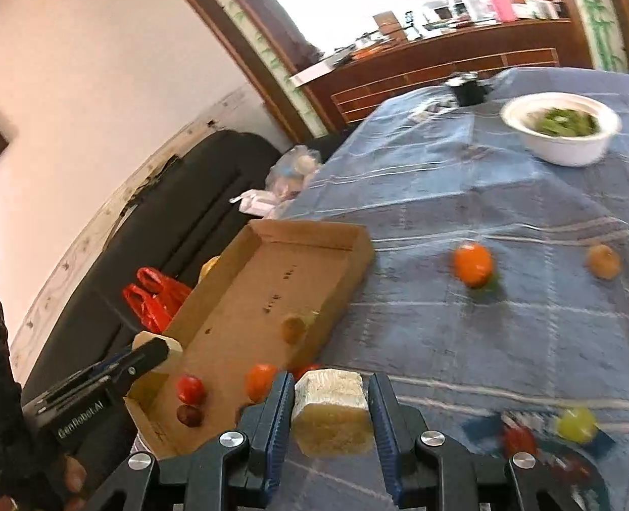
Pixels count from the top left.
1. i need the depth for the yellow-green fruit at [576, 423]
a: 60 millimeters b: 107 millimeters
b
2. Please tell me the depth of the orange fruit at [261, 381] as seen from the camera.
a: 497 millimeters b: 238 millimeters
b
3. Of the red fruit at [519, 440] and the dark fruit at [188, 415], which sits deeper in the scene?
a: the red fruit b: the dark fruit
b
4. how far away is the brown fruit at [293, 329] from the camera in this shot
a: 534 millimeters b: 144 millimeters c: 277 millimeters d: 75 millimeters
c
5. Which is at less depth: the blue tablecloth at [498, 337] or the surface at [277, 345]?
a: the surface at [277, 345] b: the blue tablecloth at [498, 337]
b
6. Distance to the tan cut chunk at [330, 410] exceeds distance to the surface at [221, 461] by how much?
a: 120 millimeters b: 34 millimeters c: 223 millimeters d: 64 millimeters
b
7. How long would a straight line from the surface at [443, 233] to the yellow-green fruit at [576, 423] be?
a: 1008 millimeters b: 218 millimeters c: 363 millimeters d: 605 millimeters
b
